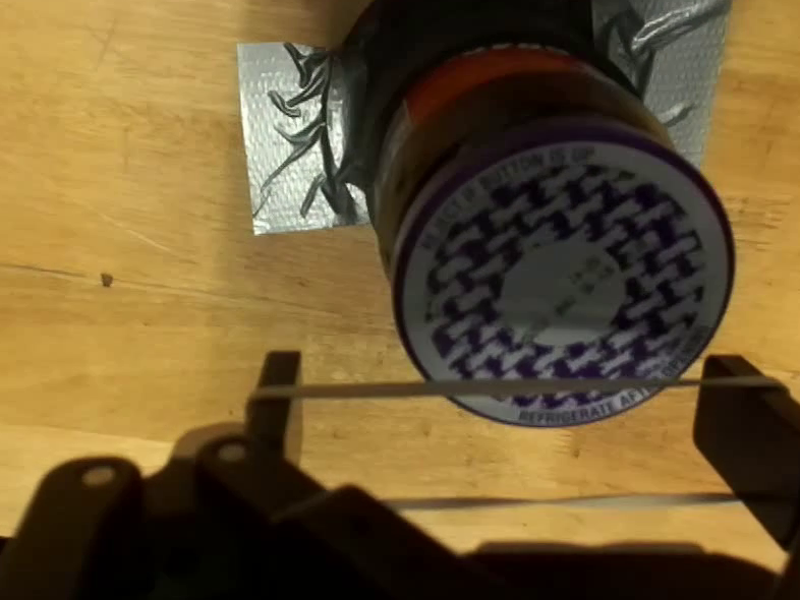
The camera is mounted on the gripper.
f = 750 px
Operator: depth of the purple-and-white lid at 564,274
Options: 297 mm | 142 mm
Robot: 142 mm
Operator: Edge to edge, how wide is the purple-and-white lid at 564,274?
Options: 44 mm | 31 mm | 63 mm | 22 mm
Robot: 63 mm
